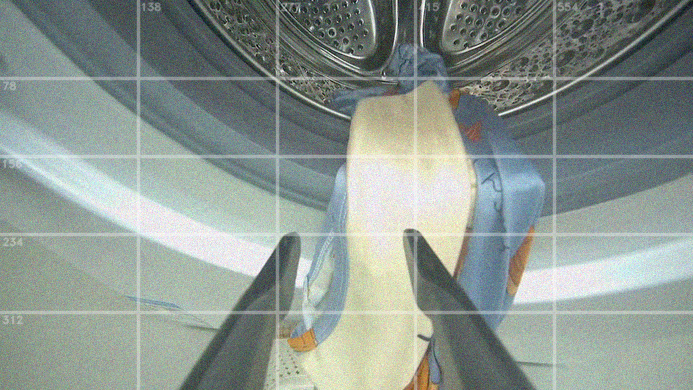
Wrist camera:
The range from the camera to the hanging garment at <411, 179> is 13.5cm.
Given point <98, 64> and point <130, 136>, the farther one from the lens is point <130, 136>.
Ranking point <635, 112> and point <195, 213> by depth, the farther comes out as point <195, 213>.
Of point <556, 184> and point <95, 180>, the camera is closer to point <556, 184>.
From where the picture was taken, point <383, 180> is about 13.8cm away.
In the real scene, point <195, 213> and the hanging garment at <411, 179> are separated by 14.4cm, point to point.
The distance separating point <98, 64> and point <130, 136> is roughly 4.3cm.
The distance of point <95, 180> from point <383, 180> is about 17.3cm.
